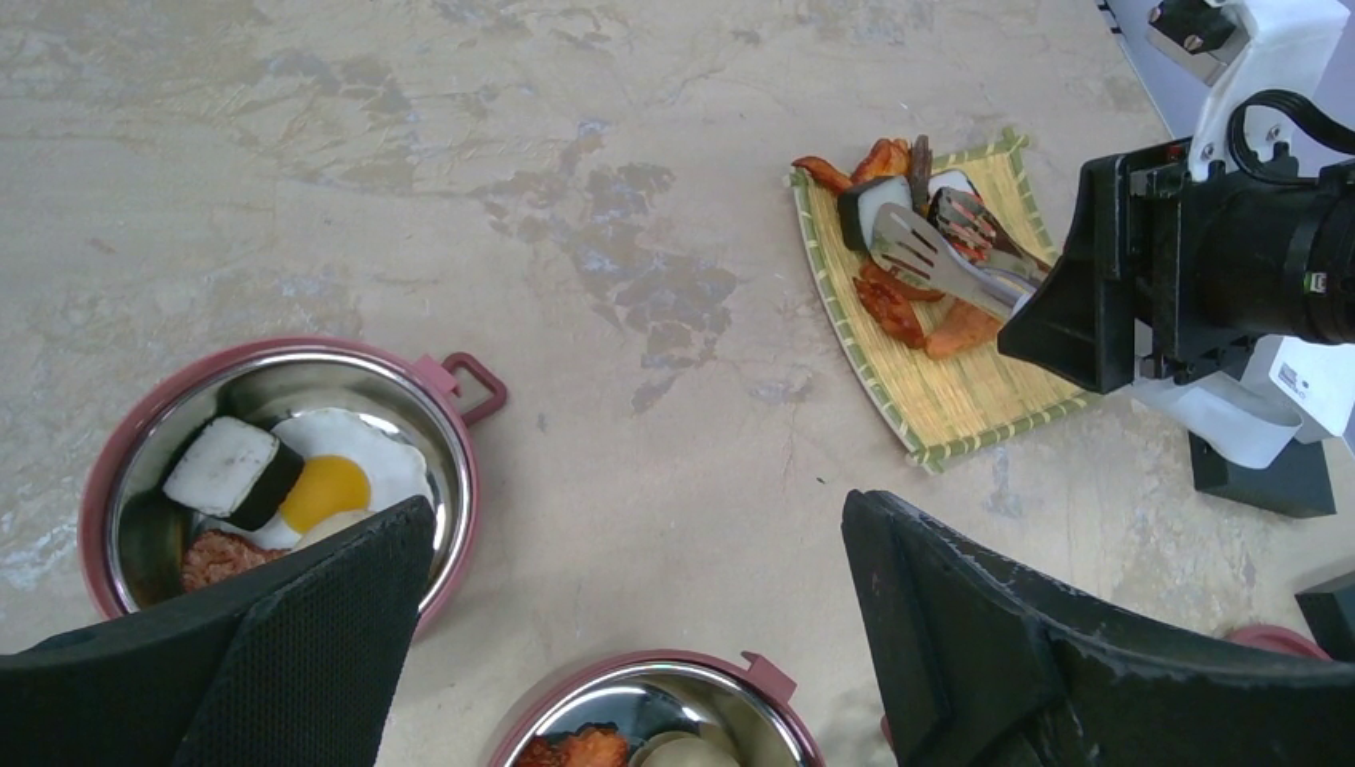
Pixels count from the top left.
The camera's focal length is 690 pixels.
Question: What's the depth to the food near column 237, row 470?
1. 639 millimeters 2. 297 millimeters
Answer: 2. 297 millimeters

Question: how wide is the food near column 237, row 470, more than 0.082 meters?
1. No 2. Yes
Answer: 1. No

